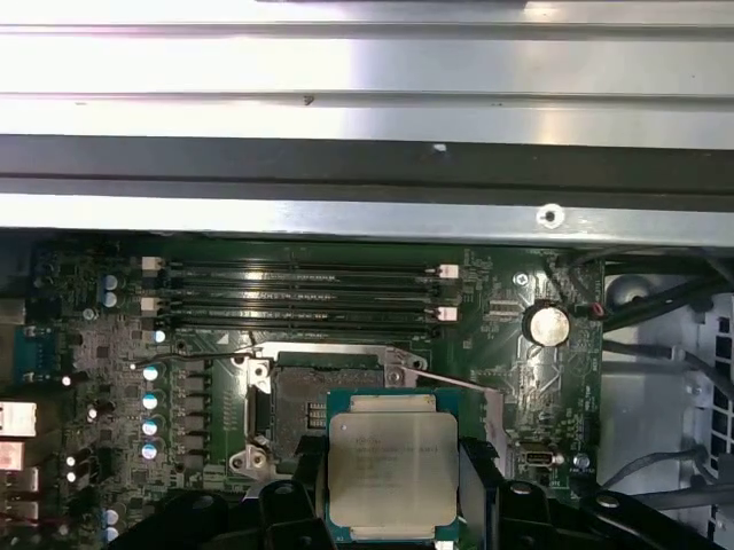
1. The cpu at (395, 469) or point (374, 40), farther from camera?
point (374, 40)
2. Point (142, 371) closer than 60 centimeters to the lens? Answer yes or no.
yes
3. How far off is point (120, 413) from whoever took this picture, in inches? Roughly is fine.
10
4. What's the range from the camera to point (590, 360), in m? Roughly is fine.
0.24
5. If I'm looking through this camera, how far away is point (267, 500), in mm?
104
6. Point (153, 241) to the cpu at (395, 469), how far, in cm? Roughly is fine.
18
